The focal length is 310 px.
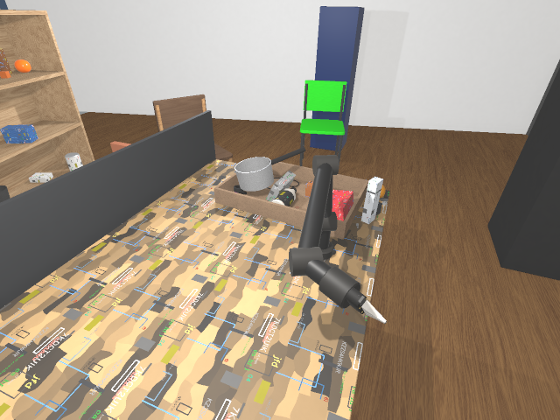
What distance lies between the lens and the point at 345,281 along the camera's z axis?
2.156ft

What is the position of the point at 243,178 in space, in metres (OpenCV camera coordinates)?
(-0.162, -0.142, 1.386)

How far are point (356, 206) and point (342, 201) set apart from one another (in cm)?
6.3

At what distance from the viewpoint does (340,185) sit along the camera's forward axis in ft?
5.036

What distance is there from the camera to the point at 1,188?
1.545m

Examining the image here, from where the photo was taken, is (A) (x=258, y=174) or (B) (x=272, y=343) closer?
(B) (x=272, y=343)

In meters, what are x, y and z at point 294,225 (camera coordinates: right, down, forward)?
(0.059, 0.063, 1.278)

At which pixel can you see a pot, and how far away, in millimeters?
[260, 176], 1378 millimeters

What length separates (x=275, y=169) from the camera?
5.443ft

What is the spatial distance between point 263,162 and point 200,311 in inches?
31.84

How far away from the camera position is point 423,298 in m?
1.855

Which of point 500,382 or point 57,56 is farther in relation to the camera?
point 57,56

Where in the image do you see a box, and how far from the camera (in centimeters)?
(372, 199), 123.7 centimeters

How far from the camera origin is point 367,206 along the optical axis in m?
1.262

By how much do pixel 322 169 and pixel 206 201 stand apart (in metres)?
0.664

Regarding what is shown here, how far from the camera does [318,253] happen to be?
0.724m

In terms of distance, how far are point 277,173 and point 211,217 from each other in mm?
500

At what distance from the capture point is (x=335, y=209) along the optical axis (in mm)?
1262

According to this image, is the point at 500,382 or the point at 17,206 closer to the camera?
the point at 17,206
